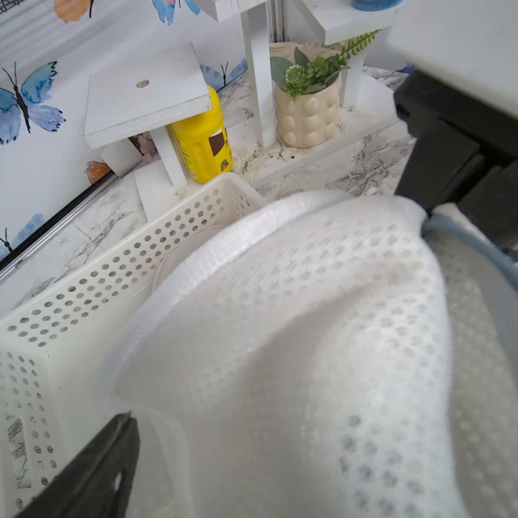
- how far forward must the claw go to be level with the potted plant at (307, 112)
- 40.4 cm
- how much to nudge the hand left or right for the potted plant at (307, 112)
- right 10.2 cm
- Vertically, in the tool's frame, how far is it from the tool tip's line to the potted plant at (307, 112)?
- up 8.2 cm
